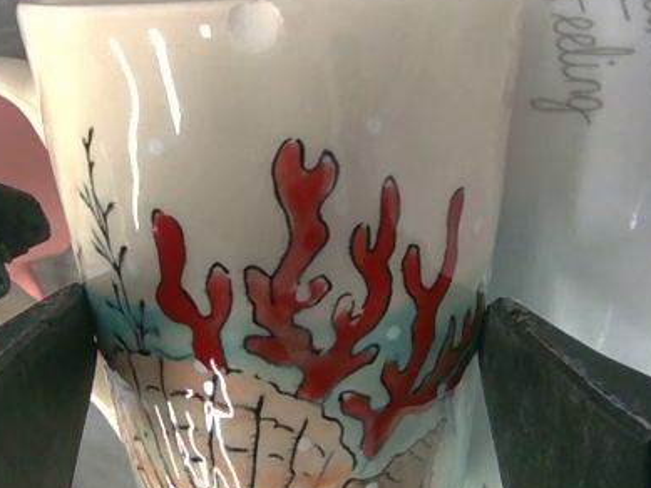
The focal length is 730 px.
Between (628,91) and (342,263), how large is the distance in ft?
0.24

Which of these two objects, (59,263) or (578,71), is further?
(59,263)

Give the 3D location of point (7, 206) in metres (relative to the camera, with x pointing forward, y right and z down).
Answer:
(0.178, -0.080, -0.009)

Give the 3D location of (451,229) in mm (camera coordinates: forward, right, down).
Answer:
(122, 21, -2)

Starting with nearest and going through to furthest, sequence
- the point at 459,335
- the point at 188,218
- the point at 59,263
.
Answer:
the point at 188,218 → the point at 459,335 → the point at 59,263

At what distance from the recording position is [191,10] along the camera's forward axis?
96 millimetres

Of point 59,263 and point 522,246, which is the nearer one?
point 522,246

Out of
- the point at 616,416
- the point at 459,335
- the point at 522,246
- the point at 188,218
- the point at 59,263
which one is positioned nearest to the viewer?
the point at 616,416

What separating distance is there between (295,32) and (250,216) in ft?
0.09

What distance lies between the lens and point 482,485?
19.4 cm

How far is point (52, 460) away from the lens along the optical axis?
0.12m

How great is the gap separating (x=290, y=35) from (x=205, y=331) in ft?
0.16

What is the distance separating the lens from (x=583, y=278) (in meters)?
0.16

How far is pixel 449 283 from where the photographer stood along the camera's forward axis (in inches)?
4.97

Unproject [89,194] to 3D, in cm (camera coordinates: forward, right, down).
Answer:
(11.8, -3.9, -0.8)

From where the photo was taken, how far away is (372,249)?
0.374ft

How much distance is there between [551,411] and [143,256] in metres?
0.07

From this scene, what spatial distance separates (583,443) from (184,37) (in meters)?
0.08

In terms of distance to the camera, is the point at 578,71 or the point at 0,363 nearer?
the point at 0,363

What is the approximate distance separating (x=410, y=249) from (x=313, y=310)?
0.02m

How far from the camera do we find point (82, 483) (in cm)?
38.1

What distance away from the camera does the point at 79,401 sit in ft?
0.44

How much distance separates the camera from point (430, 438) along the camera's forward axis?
14.0cm
